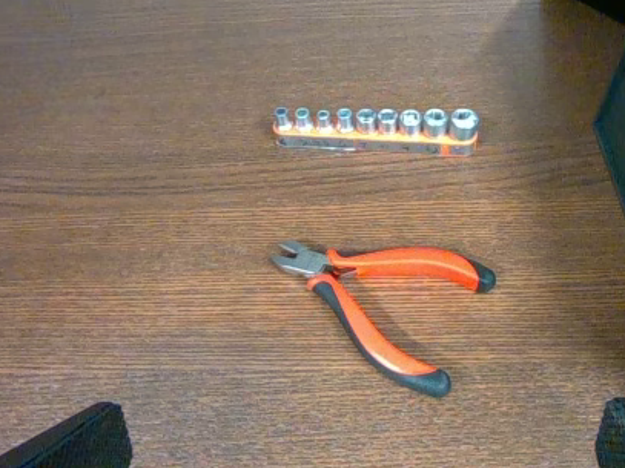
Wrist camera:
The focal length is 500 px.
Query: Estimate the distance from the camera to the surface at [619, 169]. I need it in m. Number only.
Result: 0.257
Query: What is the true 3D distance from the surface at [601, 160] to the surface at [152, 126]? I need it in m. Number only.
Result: 0.279
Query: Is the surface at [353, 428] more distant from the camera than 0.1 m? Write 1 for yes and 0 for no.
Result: 1
